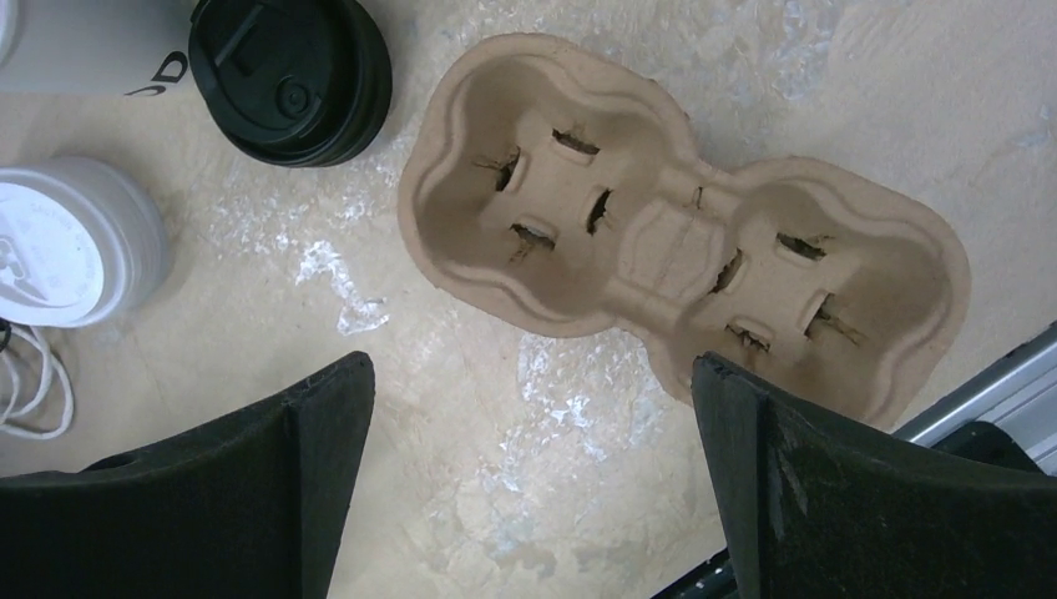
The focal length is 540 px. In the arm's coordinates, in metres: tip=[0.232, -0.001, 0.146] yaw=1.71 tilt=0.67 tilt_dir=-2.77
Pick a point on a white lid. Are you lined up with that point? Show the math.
White lid: pixel (52, 275)
Going straight down, the gripper lands at: (568, 302)
Gap right in the picture ~ -0.278 m
Gap up in the picture ~ -0.001 m
Picture right, in the arm's axes = (cos(yaw), sin(yaw)) = (cos(1.71), sin(1.71)) = (-0.139, 0.990)
Picture up, in the arm's axes = (-sin(yaw), cos(yaw)) = (-0.990, -0.139)
Move = gap right * picture right + gap up * picture up = -0.278 * (-0.139, 0.990) + (-0.001) * (-0.990, -0.139) = (0.040, -0.275) m
Target = tip + move = (0.232, -0.001) + (0.040, -0.275) = (0.272, -0.276) m
Length of the move = sqrt(0.040**2 + (-0.275)**2) = 0.278 m
Lined up (within 0.02 m)? 0.278 >= 0.02, so no
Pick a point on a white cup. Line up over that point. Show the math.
White cup: pixel (82, 46)
Going straight down, the gripper lands at: (568, 302)
Gap right in the picture ~ -0.193 m
Gap up in the picture ~ 0.100 m
Picture right, in the arm's axes = (cos(yaw), sin(yaw)) = (cos(1.71), sin(1.71)) = (-0.139, 0.990)
Picture up, in the arm's axes = (-sin(yaw), cos(yaw)) = (-0.990, -0.139)
Move = gap right * picture right + gap up * picture up = -0.193 * (-0.139, 0.990) + 0.100 * (-0.990, -0.139) = (-0.072, -0.205) m
Target = tip + move = (0.232, -0.001) + (-0.072, -0.205) = (0.160, -0.206) m
Length of the move = sqrt((-0.072)**2 + (-0.205)**2) = 0.217 m
Lined up before the move (within 0.02 m)? 0.217 >= 0.02, so no
